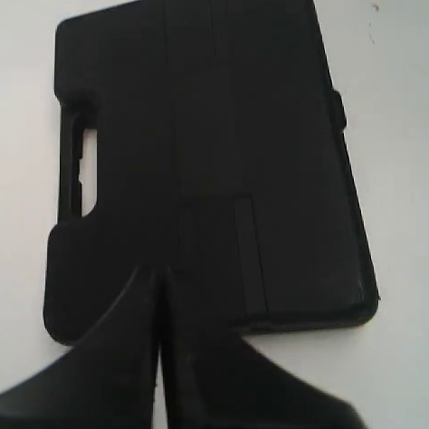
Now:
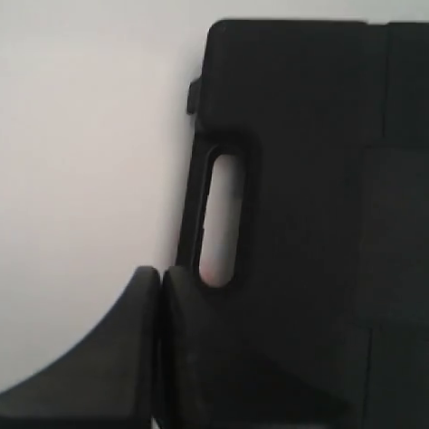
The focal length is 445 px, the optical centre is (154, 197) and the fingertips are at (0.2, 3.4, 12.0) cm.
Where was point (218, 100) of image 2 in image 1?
[68, 75]
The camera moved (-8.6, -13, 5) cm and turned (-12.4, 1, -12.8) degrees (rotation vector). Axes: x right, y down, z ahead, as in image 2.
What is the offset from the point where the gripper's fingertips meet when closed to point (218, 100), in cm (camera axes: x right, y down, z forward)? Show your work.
Same point in image 1: (68, 75)
Lens distortion: small
With the camera's turn undone = (68, 75) rotated by (12.4, -1, 12.8) degrees = (95, -56)
Disparity in y = -56 - 100 = -156 px
Pixels from centre = -56 - 197 = -253 px
Depth = (focal length · move down - pixels from centre · move ahead) / disparity = (445 · (-13) - (-253) · 5) / (-156) = (-5785 - (-1265)) / (-156) = -4520 / (-156) = 29.0 cm
Right of the camera = (x - centre x) · depth / focal length = (218 - 154) · 29.0 / 445 = 4.2 cm
Down from the camera = (y - centre y) · depth / focal length = (100 - 197) · 29.0 / 445 = -6.3 cm
From the fingertips = (right, down, depth) - fingertips = (4.2, -6.3, 29.0) - (0.2, 3.4, 12.0) = (4.0, -9.7, 17.0) cm
Would the fingertips close on that exact spot? no
